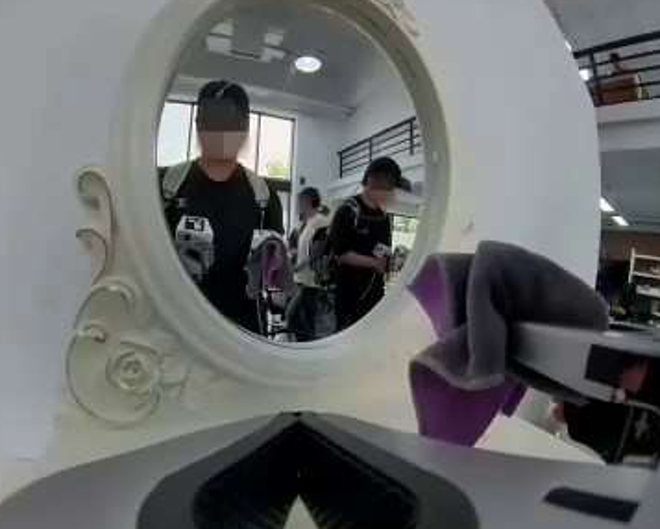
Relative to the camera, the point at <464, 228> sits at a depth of 51.6 centimeters.
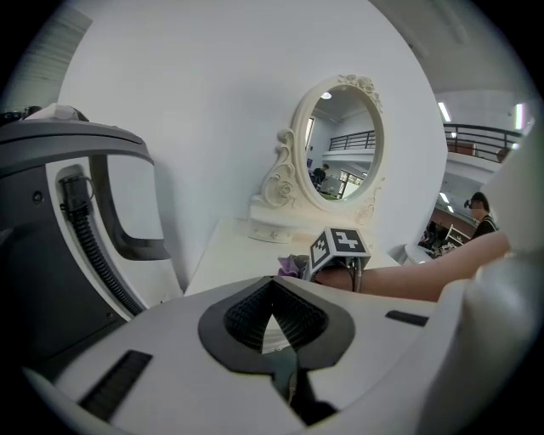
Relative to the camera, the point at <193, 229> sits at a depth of 56.3 centimeters.
